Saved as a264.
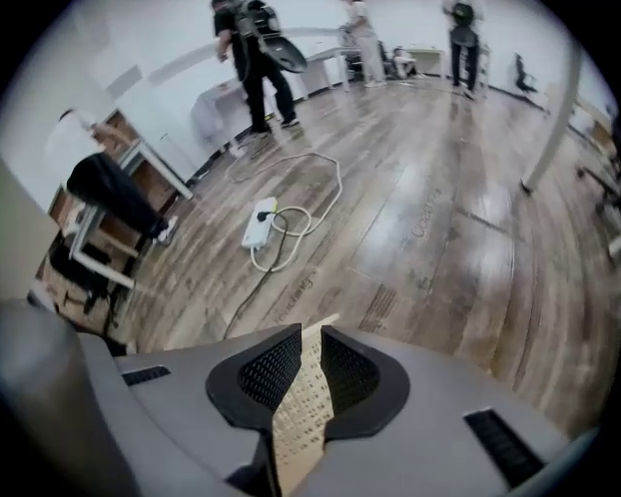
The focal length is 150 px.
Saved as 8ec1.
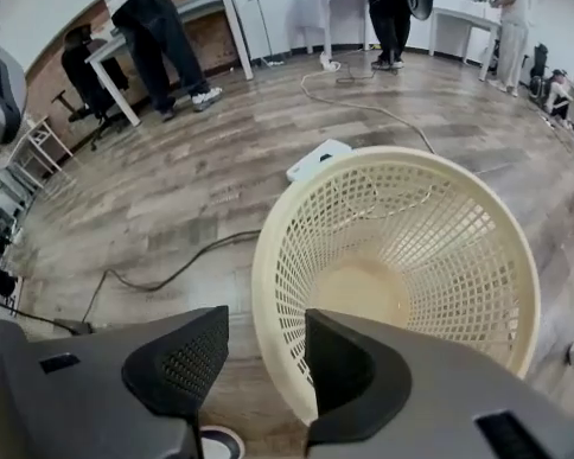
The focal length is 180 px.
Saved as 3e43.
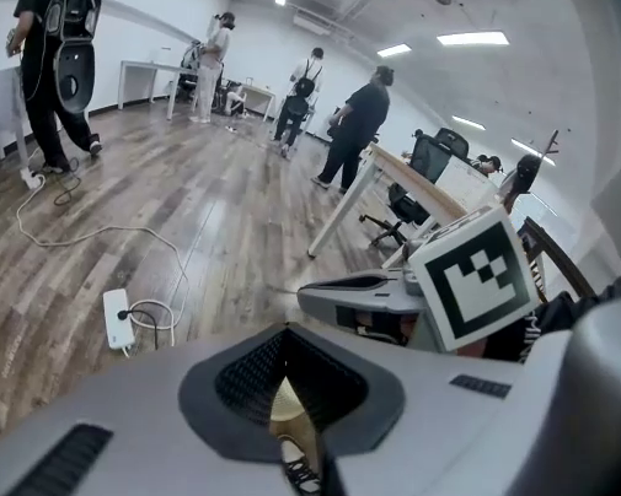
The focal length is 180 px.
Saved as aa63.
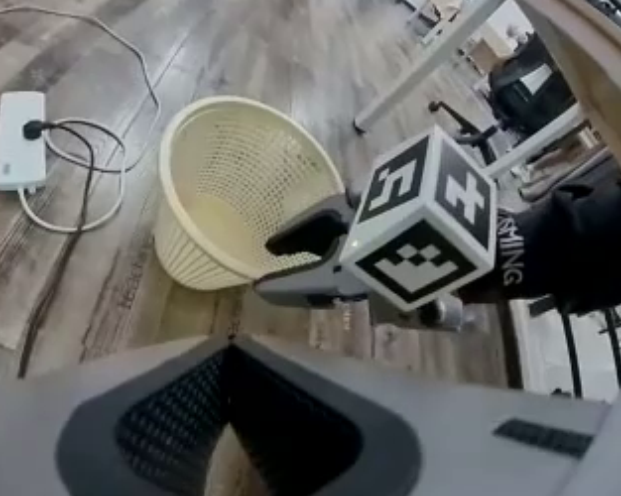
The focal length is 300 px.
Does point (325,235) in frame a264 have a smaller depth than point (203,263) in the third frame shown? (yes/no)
yes
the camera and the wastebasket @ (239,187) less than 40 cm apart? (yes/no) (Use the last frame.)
no
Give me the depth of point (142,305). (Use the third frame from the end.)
36.3 cm
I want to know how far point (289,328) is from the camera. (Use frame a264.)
10.0 cm
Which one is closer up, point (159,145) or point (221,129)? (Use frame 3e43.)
point (159,145)
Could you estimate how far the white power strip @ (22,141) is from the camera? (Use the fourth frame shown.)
33.6 cm
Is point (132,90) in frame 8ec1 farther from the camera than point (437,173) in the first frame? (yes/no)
yes
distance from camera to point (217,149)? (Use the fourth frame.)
42.7 cm
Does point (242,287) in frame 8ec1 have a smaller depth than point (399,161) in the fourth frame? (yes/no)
no
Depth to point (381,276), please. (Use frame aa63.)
18.9 cm
